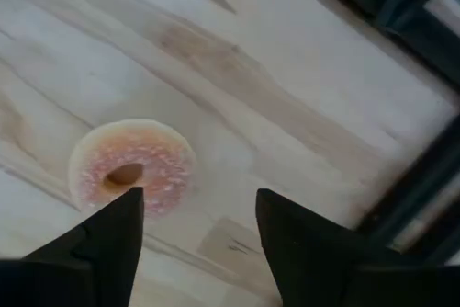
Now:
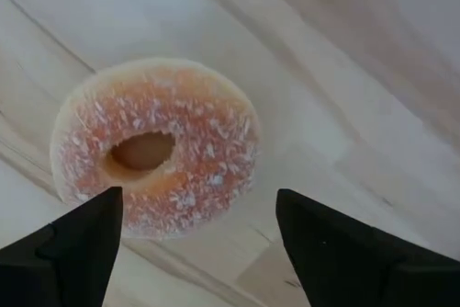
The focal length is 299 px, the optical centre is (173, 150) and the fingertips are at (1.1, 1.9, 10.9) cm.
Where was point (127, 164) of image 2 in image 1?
[116, 181]
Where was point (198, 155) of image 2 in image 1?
[156, 175]
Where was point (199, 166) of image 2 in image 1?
[158, 181]
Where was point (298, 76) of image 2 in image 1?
[216, 118]
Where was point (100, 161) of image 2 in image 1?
[100, 183]
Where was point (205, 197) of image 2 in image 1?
[164, 198]
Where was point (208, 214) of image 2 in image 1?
[168, 208]
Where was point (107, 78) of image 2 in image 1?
[101, 135]
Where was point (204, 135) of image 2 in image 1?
[158, 164]
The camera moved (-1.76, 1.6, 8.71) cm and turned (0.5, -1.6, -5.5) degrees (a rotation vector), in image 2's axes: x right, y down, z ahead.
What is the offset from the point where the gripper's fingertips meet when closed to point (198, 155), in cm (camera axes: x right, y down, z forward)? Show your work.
Match in image 1: (156, 175)
Lens distortion: small
Corrected for the turn = (156, 175) rotated by (-0.5, 1.6, 5.5) degrees = (162, 176)
Shift in x = 162 - 198 = -36 px
Pixels from centre = 162 - 173 = -11 px
Depth = (focal length × move right - pixels from centre × move ahead) / shift = (299 × (-1.76) - (-11) × 8.71) / (-36) = (-526.24 - (-95.81)) / (-36) = -430.43 / (-36) = 12.0 cm
Right of the camera = (x - centre x) × depth / focal length = (198 - 173) × 12.0 / 299 = 1.0 cm
Down from the camera = (y - centre y) × depth / focal length = (155 - 150) × 12.0 / 299 = 0.2 cm
Offset = (right, down, depth) - fingertips = (1.0, 0.2, 12.0) - (1.1, 1.9, 10.9) = (-0.1, -1.7, 1.1) cm
Is that point where the fingertips would close? maybe
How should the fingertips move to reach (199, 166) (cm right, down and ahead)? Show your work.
Match in image 1: (158, 181)
Lens distortion: small
Corrected for the turn = (158, 181) rotated by (-0.5, 1.6, 5.5) degrees = (163, 182)
Shift in x = 163 - 199 = -36 px
Pixels from centre = 163 - 173 = -10 px
Depth = (focal length × move right - pixels from centre × move ahead) / shift = (299 × (-1.76) - (-10) × 8.71) / (-36) = (-526.24 - (-87.1)) / (-36) = -439.14 / (-36) = 12.2 cm
Right of the camera = (x - centre x) × depth / focal length = (199 - 173) × 12.2 / 299 = 1.1 cm
Down from the camera = (y - centre y) × depth / focal length = (166 - 150) × 12.2 / 299 = 0.7 cm
Offset = (right, down, depth) - fingertips = (1.1, 0.7, 12.2) - (1.1, 1.9, 10.9) = (0.0, -1.2, 1.3) cm
Is that point where the fingertips would close? no
